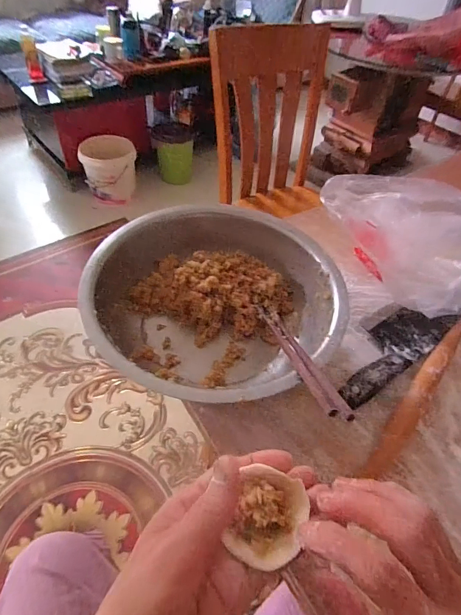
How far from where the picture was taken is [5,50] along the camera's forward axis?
212.9 centimetres

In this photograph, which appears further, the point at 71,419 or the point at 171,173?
the point at 171,173

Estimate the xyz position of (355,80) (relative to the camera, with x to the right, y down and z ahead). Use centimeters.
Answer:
(60.0, -109.0, 173.8)

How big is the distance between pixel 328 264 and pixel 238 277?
0.111 m

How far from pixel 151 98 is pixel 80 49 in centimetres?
36.5

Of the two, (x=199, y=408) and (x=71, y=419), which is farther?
(x=71, y=419)

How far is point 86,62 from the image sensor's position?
5.465 ft

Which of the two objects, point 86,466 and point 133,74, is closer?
point 86,466

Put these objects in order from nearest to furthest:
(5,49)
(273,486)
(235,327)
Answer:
(273,486)
(235,327)
(5,49)

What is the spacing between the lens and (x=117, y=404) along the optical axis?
1.156m

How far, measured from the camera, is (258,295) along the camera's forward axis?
454 millimetres

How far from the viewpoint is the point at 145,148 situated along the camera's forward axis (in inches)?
75.64

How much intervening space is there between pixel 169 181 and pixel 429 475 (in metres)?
1.934

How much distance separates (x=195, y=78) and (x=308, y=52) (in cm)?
107.9

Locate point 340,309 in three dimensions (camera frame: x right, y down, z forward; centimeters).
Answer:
(11.7, 0.2, 38.7)

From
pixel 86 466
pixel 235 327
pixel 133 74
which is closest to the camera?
pixel 235 327

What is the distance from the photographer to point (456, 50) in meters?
1.525

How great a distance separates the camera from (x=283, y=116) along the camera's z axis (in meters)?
1.169

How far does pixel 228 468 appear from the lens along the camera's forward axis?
8.46 inches

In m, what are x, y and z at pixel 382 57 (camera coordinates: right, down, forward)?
(0.706, -1.156, 1.677)

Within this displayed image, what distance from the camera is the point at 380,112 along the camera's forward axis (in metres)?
1.794

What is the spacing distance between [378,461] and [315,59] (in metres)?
1.158

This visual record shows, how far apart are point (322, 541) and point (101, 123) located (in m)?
2.050
